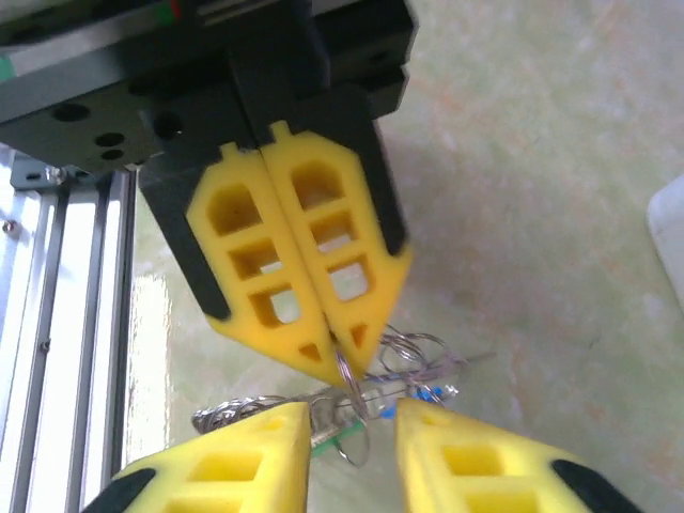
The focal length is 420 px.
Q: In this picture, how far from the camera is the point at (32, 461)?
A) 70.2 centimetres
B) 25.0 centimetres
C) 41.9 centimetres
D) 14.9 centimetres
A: B) 25.0 centimetres
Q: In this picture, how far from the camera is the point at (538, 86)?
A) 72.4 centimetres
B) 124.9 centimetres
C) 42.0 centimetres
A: C) 42.0 centimetres
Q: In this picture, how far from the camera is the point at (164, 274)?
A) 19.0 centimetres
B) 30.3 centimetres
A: B) 30.3 centimetres
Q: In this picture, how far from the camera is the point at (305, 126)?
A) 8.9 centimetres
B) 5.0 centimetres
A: A) 8.9 centimetres
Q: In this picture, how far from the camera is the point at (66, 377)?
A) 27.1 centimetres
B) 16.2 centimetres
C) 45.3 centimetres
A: A) 27.1 centimetres
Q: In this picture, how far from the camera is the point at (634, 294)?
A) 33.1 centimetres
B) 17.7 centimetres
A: A) 33.1 centimetres
